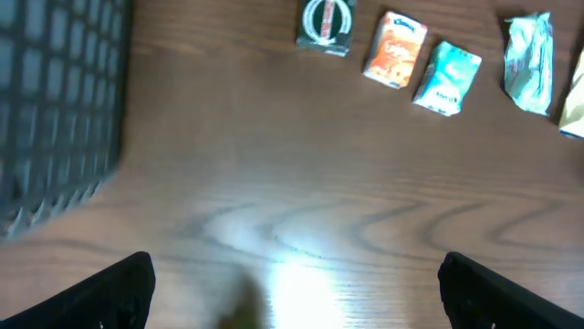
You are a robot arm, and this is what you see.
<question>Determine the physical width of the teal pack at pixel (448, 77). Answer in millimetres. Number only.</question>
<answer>55</answer>
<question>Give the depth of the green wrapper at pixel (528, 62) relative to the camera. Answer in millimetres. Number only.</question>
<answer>350</answer>
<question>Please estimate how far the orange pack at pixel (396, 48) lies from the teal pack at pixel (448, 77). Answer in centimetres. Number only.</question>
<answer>7.0</answer>
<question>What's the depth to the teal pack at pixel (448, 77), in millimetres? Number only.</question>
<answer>344</answer>
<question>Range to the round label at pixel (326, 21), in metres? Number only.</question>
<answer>0.338</answer>
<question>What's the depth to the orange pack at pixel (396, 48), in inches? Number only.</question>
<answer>13.4</answer>
